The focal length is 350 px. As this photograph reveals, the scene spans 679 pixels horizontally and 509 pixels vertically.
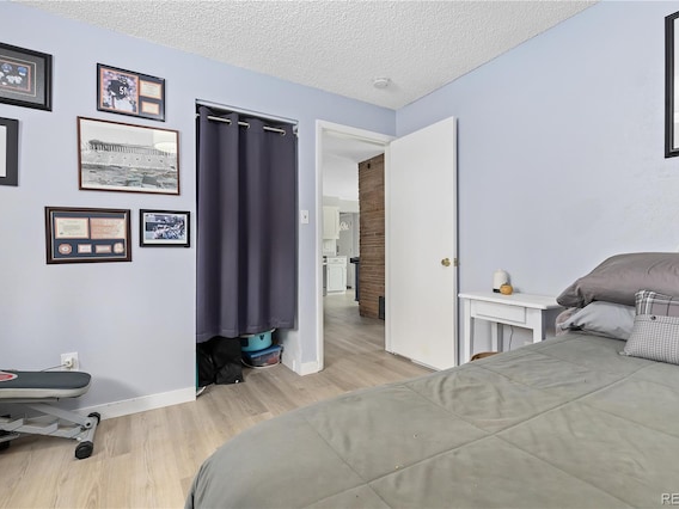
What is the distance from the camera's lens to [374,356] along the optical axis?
353 cm

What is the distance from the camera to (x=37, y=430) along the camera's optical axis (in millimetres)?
1859

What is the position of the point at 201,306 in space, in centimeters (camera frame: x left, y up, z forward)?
(102, -39, 266)

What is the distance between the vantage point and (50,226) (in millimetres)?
2184

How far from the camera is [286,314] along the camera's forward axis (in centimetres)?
308

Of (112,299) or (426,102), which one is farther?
(426,102)

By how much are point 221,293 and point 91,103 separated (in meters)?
1.50

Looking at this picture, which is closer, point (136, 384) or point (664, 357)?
point (664, 357)

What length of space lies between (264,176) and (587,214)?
238 cm

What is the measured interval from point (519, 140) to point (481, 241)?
0.80 metres

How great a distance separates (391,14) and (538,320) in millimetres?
2040

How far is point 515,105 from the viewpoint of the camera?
2479 millimetres

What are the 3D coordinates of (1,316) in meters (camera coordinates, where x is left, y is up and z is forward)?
(1.91, -0.35, 2.08)

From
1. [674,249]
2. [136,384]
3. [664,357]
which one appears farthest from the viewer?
[136,384]

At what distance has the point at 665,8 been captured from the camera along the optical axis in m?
1.72

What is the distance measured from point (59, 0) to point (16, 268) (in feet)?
5.08

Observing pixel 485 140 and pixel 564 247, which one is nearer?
pixel 564 247

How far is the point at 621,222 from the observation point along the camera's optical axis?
75.0 inches

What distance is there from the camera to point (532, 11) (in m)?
2.06

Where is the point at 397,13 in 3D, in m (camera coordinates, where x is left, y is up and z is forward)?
(-0.35, 1.44, 2.08)

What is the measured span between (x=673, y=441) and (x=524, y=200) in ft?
6.45

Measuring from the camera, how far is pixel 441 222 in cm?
300

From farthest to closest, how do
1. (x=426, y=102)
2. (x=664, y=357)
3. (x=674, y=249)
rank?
1. (x=426, y=102)
2. (x=674, y=249)
3. (x=664, y=357)
